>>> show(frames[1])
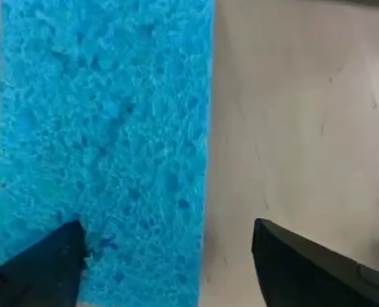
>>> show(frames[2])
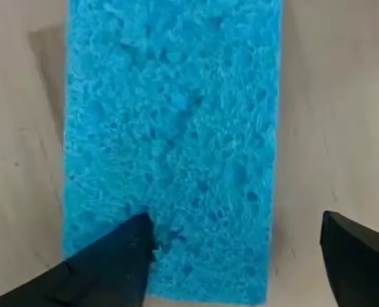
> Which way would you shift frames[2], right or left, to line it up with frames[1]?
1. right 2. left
2.
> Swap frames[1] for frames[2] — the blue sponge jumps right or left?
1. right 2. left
1.
